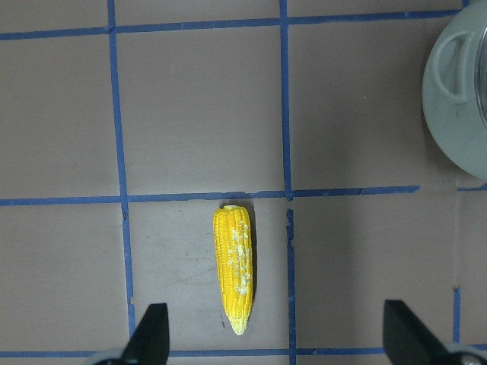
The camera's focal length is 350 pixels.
Which way would you flick the corn, left or right from the camera's view, to widen its gap to the pot handle?
left

If this picture were rotated 90 degrees clockwise, which of the pot handle or the corn would be further left?
the corn

If this image were shown on a transparent display and viewed from its front, is the pot handle to the right or left of the corn?
right

With y growing downward, would a filter keeping objects whose y is smaller than the y of the pot handle keep the corn?
no

